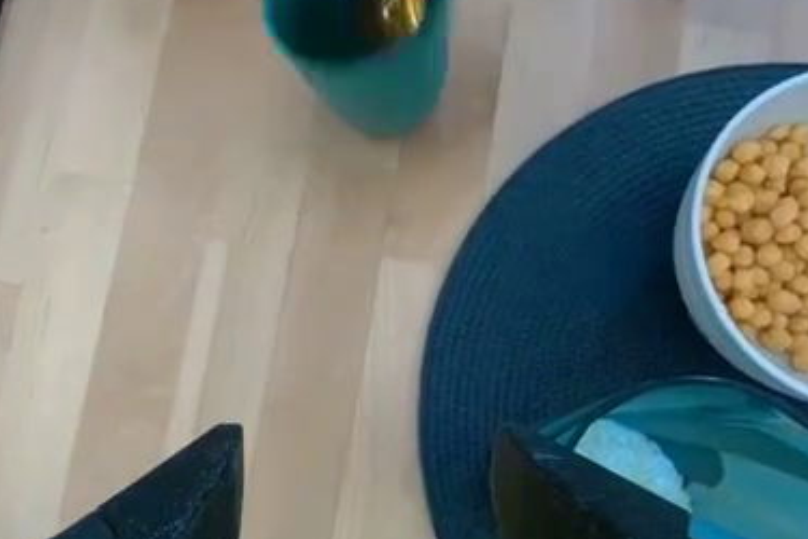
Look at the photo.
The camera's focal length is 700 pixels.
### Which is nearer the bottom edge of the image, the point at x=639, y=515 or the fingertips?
The point at x=639, y=515.

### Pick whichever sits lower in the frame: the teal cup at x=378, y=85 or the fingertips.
The fingertips.

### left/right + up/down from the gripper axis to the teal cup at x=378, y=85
2.1 cm to the right; 5.1 cm up.

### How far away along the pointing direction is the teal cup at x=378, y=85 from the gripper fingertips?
Approximately 21.1 cm.

